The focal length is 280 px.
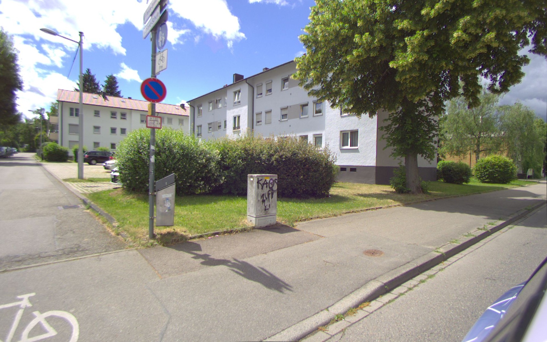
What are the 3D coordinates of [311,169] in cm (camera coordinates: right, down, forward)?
(147, 6, 1000)

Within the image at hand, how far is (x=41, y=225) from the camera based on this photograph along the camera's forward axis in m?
5.34

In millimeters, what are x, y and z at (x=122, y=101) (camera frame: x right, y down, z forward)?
(-26734, -11543, 51284)

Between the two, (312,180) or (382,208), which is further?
(312,180)

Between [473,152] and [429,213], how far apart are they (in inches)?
1787

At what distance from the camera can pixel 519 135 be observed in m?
37.5

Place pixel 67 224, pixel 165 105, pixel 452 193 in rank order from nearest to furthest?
pixel 67 224 < pixel 452 193 < pixel 165 105

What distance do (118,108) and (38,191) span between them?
44.4 meters

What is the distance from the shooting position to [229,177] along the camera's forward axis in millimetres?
9654

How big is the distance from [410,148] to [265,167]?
25.2 feet

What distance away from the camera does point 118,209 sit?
21.9ft

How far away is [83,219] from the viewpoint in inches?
236

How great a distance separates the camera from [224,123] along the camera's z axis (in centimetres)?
3331

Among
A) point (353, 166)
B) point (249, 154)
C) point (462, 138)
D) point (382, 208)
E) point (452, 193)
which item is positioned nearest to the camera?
point (382, 208)

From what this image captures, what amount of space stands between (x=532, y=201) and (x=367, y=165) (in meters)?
7.87

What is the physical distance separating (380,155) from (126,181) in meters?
14.6

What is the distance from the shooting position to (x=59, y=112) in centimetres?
4378

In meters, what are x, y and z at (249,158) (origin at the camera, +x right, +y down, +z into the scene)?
(-0.72, -0.31, 9.94)

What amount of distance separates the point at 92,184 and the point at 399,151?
13736 mm

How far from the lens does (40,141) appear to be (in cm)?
5841

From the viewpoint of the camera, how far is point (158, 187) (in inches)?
318

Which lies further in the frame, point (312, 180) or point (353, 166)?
point (353, 166)

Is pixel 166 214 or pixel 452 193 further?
pixel 452 193
